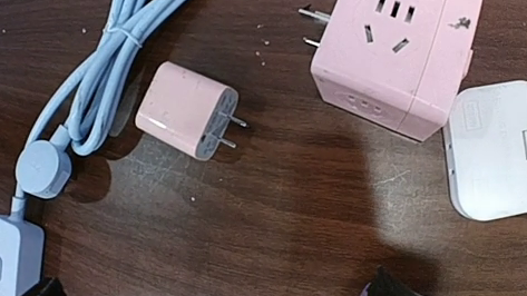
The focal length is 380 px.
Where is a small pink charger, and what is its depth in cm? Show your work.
Pixel: (183, 108)
Opposite edges: (147, 90), (227, 130)
Size in the image = sqrt((227 - 147)^2 + (130 - 90)^2) = 89 px
Physical size ≈ 4.9 cm
Distance from the camera = focal length * physical size / size in the image = 380 * 4.9 / 89 = 20.9 cm
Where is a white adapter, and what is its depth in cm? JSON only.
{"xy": [496, 148], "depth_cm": 14.3}
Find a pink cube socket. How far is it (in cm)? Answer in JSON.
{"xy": [393, 49], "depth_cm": 13.3}
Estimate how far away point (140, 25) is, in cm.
22.7
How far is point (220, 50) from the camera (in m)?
0.229
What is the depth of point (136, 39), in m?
0.226
